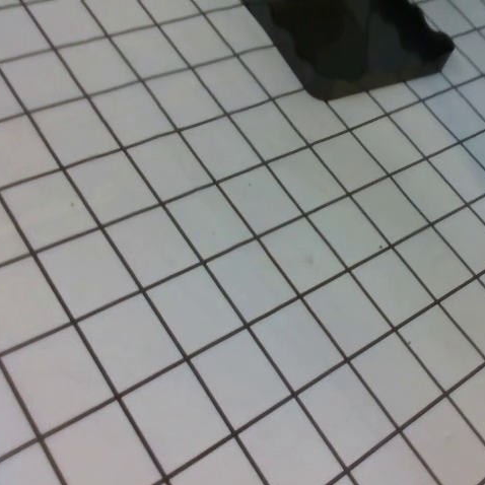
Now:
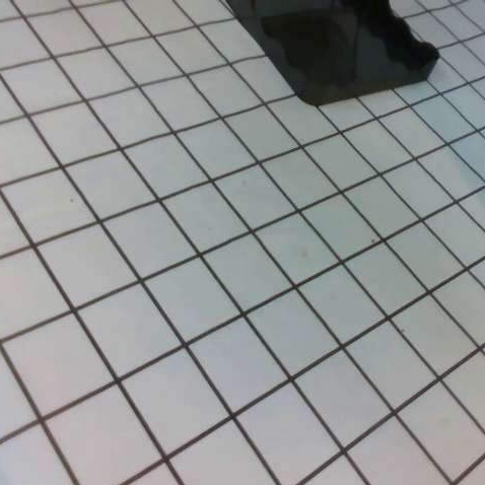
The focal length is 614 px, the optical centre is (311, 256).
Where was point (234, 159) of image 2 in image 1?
[240, 160]
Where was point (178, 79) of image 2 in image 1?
[183, 72]
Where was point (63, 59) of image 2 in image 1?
[64, 50]
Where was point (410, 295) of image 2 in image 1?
[417, 305]
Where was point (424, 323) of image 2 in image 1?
[431, 334]
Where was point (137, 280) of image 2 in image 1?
[139, 290]
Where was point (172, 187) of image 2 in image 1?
[176, 189]
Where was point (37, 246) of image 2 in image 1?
[36, 253]
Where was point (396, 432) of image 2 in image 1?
[400, 451]
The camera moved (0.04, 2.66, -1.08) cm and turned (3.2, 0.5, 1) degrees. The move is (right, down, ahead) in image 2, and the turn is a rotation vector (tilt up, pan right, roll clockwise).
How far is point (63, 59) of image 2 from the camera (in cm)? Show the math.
In image 1: (64, 50)
Lens distortion: small
With the camera's turn undone = (64, 50) rotated by (-3.2, -0.5, -1) degrees = (59, 91)
Shift in y = 91 - 59 = 32 px
Pixels from centre = 91 - 256 = -165 px
Depth = (focal length × move down - pixels from centre × move ahead) / shift = (614 × 2.66 - (-165) × (-1.08)) / 32 = (1633.24 - 178.2) / 32 = 1455.04 / 32 = 45.5 cm
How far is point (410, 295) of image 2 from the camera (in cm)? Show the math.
In image 1: (417, 305)
Lens distortion: small
With the camera's turn undone = (417, 305) rotated by (-3.2, -0.5, -1) degrees = (413, 338)
Shift in y = 338 - 295 = 43 px
Pixels from centre = 338 - 256 = 82 px
Depth = (focal length × move down - pixels from centre × move ahead) / shift = (614 × 2.66 - 82 × (-1.08)) / 43 = (1633.24 - (-88.56)) / 43 = 1721.8 / 43 = 40.0 cm
